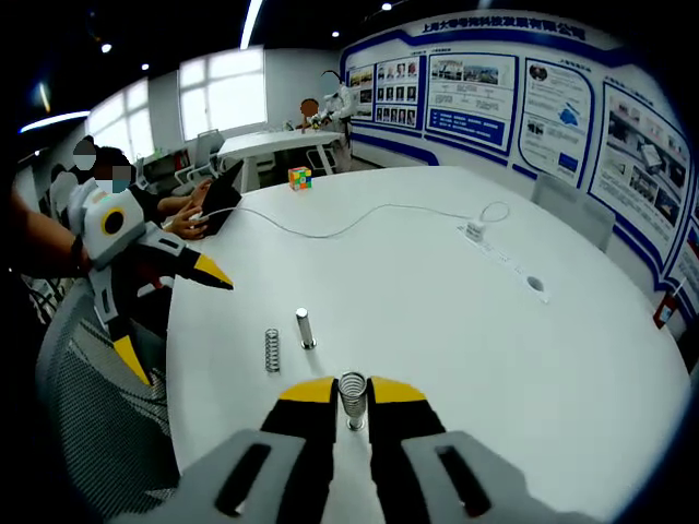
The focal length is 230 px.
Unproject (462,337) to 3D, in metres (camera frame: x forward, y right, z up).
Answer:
(0.258, 0.137, -0.087)

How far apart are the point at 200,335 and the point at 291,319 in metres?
0.131

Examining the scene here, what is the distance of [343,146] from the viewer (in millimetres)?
2270

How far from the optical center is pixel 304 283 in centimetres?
33.3

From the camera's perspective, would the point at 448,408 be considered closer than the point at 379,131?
Yes

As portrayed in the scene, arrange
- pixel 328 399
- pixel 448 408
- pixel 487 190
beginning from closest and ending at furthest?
pixel 328 399 < pixel 448 408 < pixel 487 190

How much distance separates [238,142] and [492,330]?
2778mm

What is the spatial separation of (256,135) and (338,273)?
2.983m

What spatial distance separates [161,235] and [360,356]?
0.868 ft

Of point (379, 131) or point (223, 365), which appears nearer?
point (223, 365)

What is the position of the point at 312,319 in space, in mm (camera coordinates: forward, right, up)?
(282, -51, -64)

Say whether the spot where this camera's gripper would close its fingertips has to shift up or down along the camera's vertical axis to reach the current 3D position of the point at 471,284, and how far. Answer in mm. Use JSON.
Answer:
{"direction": "up", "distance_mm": 37}

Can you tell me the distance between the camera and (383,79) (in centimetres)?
248.0

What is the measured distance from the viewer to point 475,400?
0.193 metres

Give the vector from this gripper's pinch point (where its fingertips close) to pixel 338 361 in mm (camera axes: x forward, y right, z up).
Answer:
(112, -21, -40)

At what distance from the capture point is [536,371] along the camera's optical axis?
0.672 feet

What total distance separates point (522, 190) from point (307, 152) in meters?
2.115

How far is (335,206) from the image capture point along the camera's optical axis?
540 mm

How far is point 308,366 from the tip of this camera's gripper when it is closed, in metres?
0.127

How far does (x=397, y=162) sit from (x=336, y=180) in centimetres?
280.1

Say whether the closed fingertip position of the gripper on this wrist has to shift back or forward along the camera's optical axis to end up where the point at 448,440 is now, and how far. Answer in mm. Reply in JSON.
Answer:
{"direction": "back", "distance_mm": 77}

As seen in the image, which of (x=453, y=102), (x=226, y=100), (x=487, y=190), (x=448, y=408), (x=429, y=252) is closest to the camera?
(x=448, y=408)

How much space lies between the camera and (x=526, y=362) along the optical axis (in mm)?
218

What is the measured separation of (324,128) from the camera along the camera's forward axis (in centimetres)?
232.8

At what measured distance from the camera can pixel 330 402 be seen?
3.03 inches

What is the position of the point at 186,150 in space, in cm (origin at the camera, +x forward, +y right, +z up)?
(278.3, -287.7, 204.1)

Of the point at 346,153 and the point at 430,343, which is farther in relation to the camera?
the point at 346,153
